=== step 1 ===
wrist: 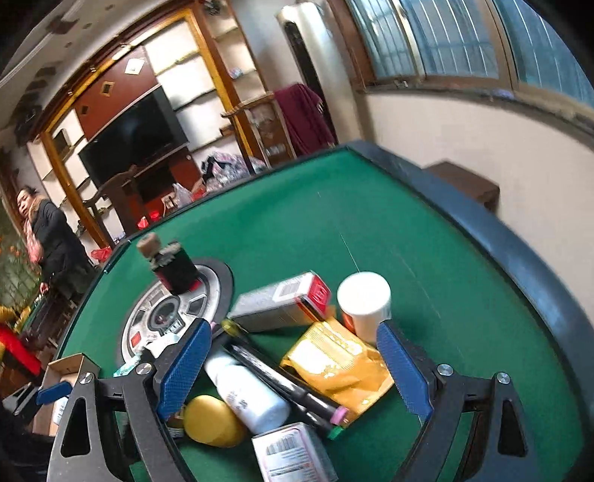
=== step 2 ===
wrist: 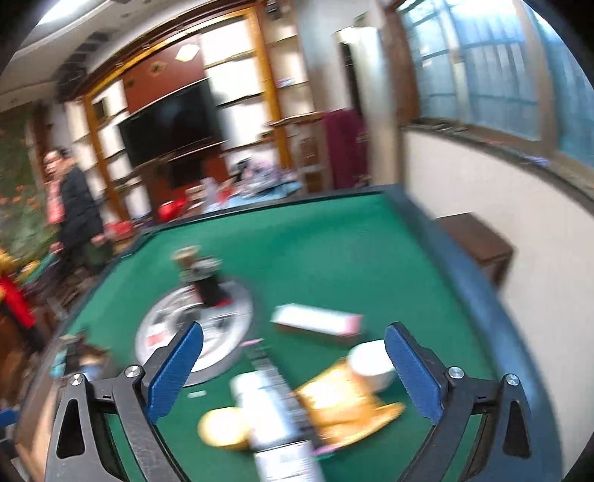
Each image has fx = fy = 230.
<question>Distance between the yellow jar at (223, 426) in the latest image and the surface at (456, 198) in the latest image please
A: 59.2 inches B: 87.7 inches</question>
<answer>A</answer>
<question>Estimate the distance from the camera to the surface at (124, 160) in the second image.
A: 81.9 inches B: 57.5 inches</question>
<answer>A</answer>
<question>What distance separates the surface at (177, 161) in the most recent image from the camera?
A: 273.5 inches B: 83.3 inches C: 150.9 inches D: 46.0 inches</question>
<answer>B</answer>
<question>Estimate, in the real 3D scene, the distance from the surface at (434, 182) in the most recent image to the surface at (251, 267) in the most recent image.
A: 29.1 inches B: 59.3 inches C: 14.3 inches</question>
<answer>B</answer>
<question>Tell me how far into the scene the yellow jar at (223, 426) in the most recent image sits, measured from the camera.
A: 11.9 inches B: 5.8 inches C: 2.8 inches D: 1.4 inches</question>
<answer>B</answer>
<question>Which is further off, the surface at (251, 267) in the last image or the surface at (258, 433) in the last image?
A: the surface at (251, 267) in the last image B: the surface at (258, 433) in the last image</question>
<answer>A</answer>
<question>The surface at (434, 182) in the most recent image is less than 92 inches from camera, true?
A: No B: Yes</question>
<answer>B</answer>
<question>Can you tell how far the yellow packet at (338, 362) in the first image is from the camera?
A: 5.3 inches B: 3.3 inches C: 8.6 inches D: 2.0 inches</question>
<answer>A</answer>
